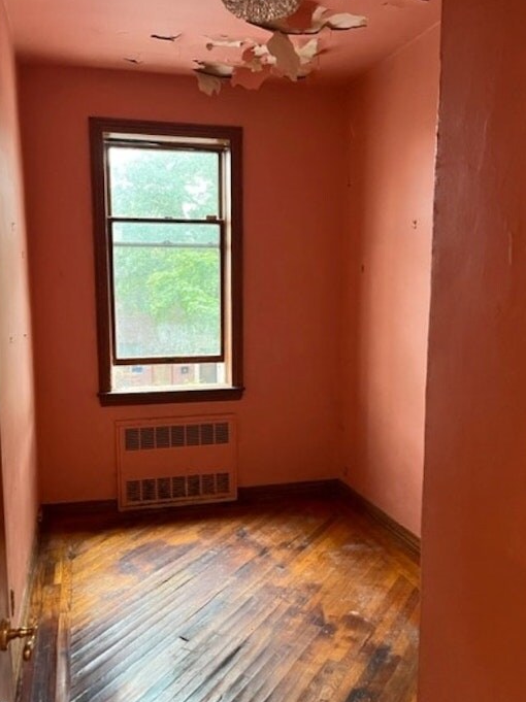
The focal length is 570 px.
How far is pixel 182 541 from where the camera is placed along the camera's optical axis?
3.28m

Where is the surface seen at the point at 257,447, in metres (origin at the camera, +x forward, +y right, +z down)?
(3.90, -0.04, 0.67)

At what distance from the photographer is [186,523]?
11.6 ft

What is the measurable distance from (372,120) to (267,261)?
1071mm

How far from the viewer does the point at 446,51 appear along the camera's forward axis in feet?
3.63

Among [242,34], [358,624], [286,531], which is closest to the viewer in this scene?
[358,624]

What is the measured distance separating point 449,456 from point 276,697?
1.38 m

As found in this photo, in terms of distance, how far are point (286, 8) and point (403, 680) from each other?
249 centimetres

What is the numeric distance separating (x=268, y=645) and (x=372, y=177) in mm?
2638

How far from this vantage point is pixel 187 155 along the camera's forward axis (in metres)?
3.64

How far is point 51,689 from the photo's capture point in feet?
6.65

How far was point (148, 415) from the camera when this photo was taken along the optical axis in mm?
3657

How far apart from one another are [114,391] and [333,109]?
2339 millimetres

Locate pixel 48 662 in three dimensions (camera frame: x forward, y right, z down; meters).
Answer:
(2.17, -0.83, 1.21)

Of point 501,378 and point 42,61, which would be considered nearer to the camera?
point 501,378

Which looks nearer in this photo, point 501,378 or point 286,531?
point 501,378

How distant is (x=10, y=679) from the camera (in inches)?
43.7

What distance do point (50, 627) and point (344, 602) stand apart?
1.32 meters

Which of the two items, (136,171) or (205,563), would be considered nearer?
(205,563)

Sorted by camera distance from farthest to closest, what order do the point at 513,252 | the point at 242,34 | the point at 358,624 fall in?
the point at 242,34 → the point at 358,624 → the point at 513,252

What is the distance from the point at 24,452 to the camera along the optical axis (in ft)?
8.93

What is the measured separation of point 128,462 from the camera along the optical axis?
3630 millimetres

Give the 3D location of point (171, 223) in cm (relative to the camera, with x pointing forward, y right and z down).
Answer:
(362, -58, -82)
